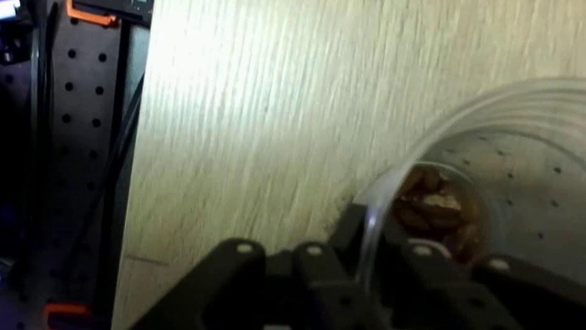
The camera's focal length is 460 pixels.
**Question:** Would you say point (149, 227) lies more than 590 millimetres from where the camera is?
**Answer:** no

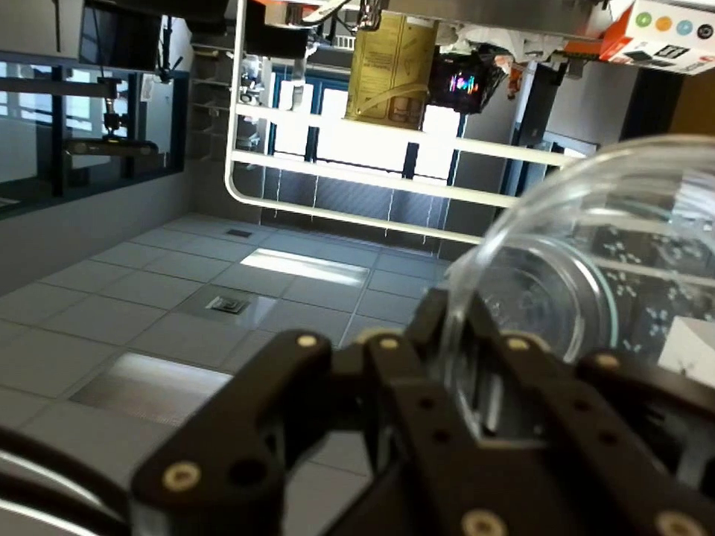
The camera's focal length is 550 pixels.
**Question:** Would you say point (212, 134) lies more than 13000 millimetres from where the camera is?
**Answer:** no

